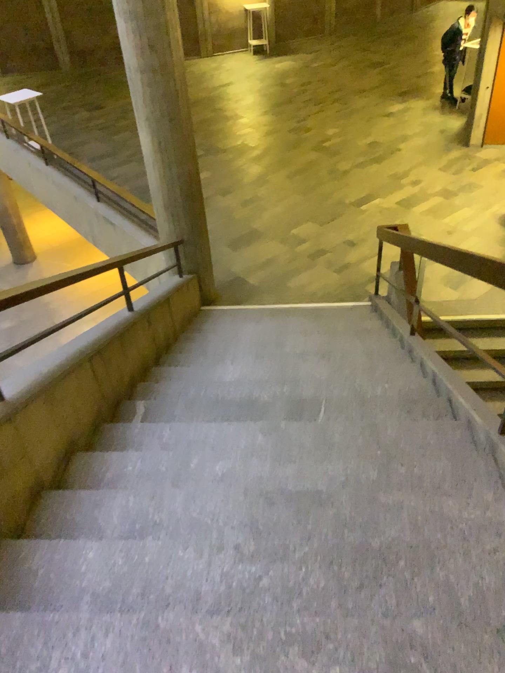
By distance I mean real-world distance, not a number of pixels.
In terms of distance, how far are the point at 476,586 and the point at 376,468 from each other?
776mm

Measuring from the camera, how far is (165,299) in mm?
4707

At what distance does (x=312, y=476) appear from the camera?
95.7 inches

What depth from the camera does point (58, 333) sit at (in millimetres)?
2957

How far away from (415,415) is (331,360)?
1193mm

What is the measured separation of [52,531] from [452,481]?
5.36ft

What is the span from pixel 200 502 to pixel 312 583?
2.17 ft

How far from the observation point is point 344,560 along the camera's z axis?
188 centimetres

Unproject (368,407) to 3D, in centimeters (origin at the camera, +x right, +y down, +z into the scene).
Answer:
(67, 45, 319)

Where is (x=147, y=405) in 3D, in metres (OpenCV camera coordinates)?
(-0.64, 0.46, 3.43)

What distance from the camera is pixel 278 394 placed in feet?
11.5

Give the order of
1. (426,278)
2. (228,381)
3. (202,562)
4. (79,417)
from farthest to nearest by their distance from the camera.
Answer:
(426,278)
(228,381)
(79,417)
(202,562)

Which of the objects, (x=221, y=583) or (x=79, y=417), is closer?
(x=221, y=583)

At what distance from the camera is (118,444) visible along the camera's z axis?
284cm

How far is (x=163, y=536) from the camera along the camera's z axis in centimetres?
205

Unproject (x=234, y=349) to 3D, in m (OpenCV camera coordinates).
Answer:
(-0.14, 0.17, 4.54)

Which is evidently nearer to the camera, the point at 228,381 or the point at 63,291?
the point at 63,291

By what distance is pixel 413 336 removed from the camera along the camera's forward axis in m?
4.30

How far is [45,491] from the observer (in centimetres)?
239

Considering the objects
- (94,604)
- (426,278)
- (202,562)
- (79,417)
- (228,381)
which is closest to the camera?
(94,604)

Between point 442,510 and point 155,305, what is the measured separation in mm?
2849

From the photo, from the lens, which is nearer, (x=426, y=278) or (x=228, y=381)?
(x=228, y=381)

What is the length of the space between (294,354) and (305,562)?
8.34ft
